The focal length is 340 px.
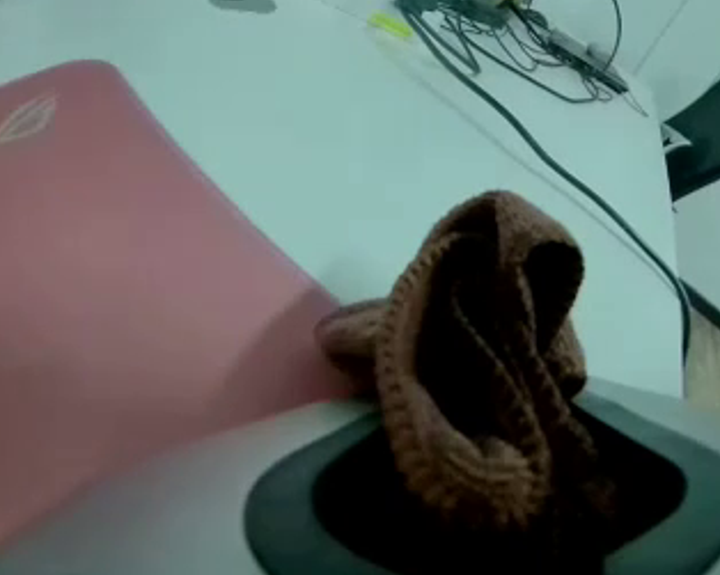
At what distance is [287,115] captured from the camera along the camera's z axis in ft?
0.668

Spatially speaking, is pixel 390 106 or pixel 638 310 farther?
pixel 390 106

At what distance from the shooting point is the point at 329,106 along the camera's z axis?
0.220 meters

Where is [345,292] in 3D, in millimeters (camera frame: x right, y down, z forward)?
(-6, 2, 148)

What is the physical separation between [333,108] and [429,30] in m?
0.157

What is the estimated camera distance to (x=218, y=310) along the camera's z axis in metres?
0.132

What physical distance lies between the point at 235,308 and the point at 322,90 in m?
0.173

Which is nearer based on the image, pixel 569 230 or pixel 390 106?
pixel 569 230

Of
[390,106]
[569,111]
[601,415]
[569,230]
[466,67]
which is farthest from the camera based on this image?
[569,111]

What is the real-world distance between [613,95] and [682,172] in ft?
0.770

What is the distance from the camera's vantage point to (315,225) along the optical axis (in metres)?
0.164

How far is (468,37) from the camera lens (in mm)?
407

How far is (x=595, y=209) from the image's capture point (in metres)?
0.235

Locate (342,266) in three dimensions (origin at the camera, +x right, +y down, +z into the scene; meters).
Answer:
(-0.007, -0.009, 0.154)

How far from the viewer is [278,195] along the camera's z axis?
16.8 cm

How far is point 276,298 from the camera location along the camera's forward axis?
5.47 inches

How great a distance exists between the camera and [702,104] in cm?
53.0

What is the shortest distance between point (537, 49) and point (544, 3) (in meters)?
0.921

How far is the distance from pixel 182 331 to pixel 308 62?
223mm

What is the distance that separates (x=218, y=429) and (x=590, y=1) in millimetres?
1676

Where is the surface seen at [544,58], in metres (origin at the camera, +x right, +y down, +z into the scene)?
(0.319, -0.431, 0.489)

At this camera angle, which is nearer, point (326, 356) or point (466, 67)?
point (326, 356)

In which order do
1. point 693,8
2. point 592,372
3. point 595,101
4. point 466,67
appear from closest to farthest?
point 592,372 → point 466,67 → point 595,101 → point 693,8
